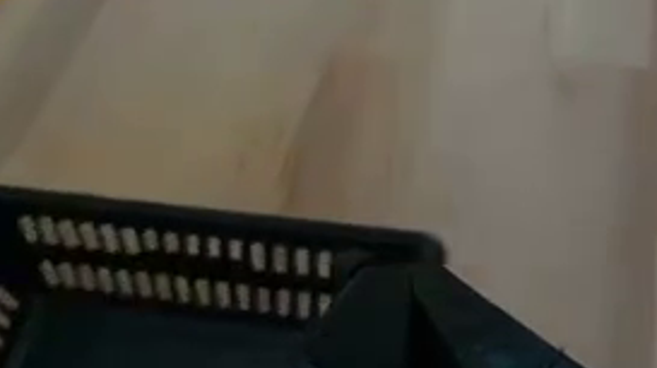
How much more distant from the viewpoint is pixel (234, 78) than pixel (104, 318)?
64 millimetres
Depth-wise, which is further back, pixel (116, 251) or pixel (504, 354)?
pixel (116, 251)
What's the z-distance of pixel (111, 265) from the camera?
262 millimetres
